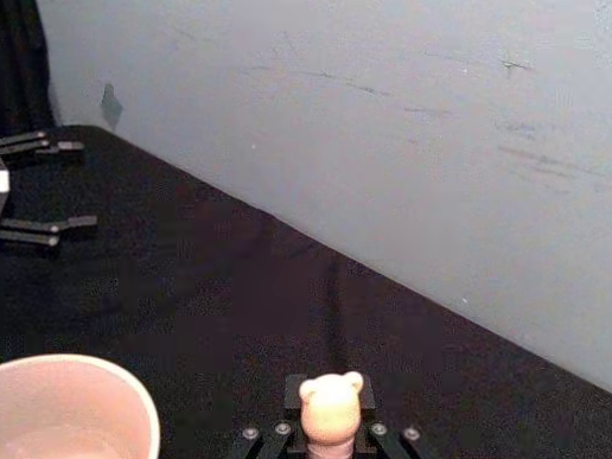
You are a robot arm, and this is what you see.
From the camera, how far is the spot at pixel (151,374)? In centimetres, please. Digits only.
35.1
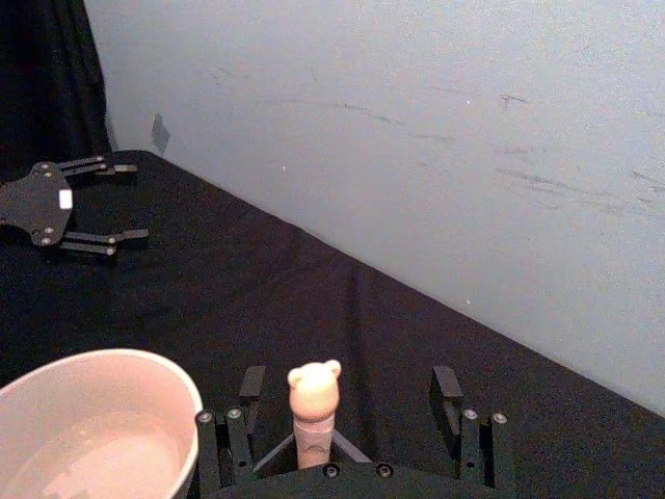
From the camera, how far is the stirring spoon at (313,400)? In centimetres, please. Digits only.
15.4
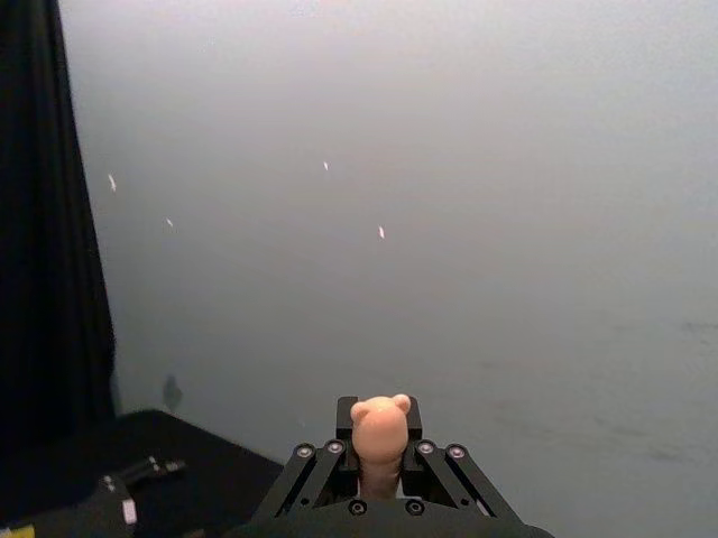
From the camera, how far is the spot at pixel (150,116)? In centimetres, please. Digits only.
76.0
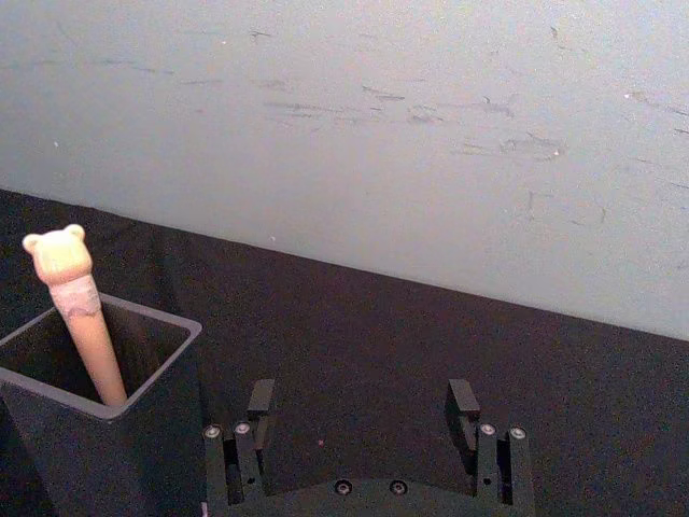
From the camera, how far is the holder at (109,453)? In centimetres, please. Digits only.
15.0
